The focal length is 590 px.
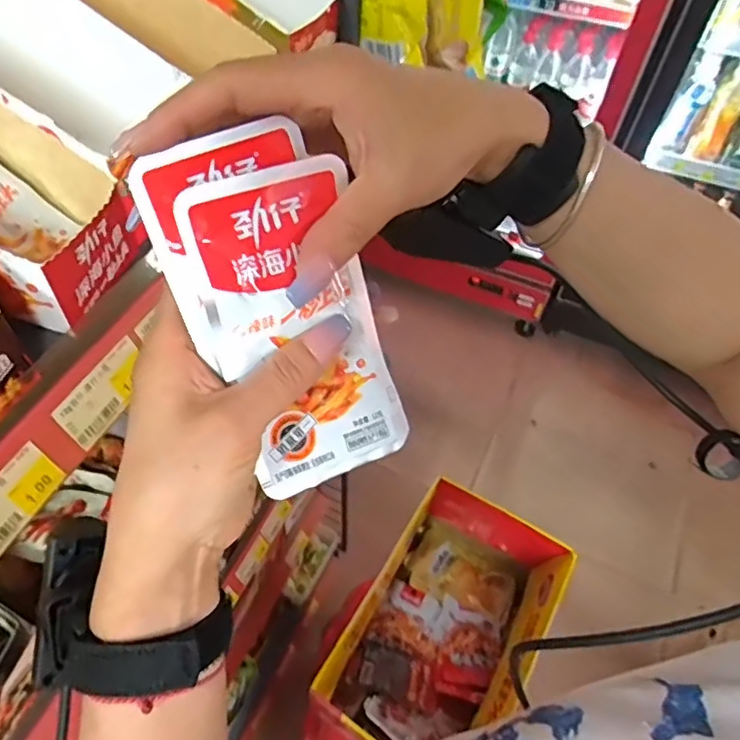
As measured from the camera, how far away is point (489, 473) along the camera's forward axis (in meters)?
1.727

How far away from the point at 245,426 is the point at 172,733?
124 millimetres

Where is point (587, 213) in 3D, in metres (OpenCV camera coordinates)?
(0.101, -0.074, 0.291)

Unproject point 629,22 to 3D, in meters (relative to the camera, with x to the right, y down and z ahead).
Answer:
(0.567, -0.770, 1.378)

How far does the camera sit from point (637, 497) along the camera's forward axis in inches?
63.98

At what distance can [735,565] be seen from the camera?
1523 millimetres

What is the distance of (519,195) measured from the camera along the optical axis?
0.281m

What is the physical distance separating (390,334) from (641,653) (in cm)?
104.3

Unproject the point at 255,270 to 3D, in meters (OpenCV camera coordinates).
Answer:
(-0.045, -0.038, 0.222)

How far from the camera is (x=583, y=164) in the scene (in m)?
0.276

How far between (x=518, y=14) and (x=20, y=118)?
1629mm

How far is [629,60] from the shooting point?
1442mm

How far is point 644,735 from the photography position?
229mm

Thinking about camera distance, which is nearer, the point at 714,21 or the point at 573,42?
the point at 714,21

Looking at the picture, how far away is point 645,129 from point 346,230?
1583mm

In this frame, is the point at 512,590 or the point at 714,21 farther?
the point at 714,21

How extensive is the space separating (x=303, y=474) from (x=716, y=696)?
0.179 m

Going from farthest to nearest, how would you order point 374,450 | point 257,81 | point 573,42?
1. point 573,42
2. point 374,450
3. point 257,81

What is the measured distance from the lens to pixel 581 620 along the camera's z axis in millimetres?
1594

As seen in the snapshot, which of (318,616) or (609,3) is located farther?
(609,3)

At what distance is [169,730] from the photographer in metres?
0.217

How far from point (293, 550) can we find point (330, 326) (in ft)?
2.906

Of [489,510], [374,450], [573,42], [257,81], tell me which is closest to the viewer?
[257,81]
